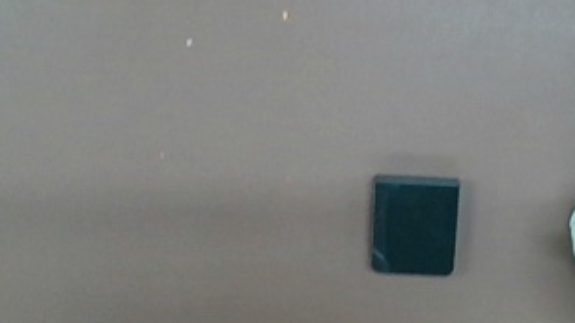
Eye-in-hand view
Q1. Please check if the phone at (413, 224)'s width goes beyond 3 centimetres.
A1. yes

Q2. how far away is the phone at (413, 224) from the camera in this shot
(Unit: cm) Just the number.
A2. 61.2

